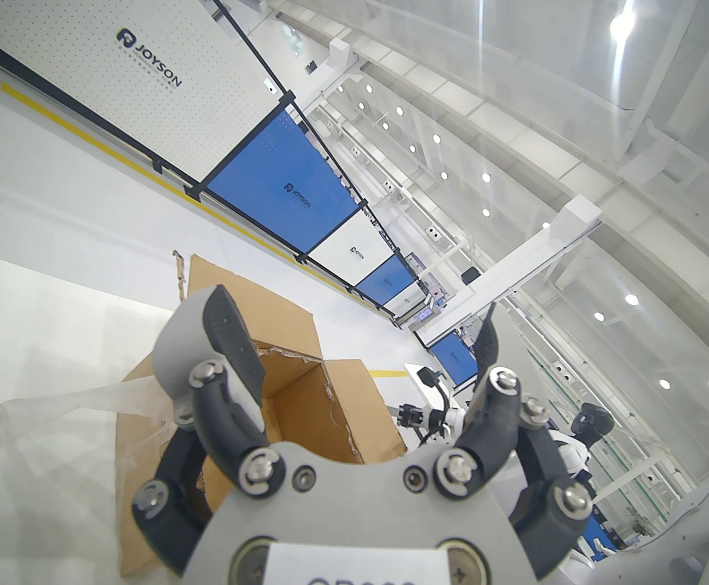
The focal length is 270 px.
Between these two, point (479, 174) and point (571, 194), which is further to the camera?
point (479, 174)

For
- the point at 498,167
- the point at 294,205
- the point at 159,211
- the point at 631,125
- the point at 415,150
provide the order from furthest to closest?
the point at 415,150
the point at 498,167
the point at 631,125
the point at 294,205
the point at 159,211

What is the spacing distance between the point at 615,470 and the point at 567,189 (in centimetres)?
675.5

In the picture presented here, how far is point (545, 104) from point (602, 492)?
890.7 centimetres

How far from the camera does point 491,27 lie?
473.0cm

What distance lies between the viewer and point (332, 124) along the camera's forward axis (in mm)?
7286

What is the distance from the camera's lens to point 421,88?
21.590 feet

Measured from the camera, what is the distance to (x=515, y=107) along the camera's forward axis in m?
5.58

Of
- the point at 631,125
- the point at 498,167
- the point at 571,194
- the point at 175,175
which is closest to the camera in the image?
the point at 175,175

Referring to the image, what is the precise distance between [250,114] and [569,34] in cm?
547.7

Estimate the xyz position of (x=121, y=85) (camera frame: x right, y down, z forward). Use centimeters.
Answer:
(-149.9, -129.1, 149.8)

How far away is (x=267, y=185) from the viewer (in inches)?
99.63

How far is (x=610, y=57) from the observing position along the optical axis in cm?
361.3

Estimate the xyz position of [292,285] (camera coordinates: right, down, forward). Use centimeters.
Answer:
(-73.6, -7.3, 283.0)

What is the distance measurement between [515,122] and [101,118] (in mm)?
7216

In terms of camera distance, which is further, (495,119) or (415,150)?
(415,150)

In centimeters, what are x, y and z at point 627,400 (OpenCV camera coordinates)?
(658.5, 269.4, 602.7)

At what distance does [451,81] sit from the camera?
6.34 m

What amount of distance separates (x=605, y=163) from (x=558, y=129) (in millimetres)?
1168

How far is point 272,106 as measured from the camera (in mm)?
2050

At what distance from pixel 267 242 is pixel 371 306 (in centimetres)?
290.1

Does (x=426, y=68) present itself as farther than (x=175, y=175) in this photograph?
Yes

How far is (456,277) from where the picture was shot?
283.23 inches
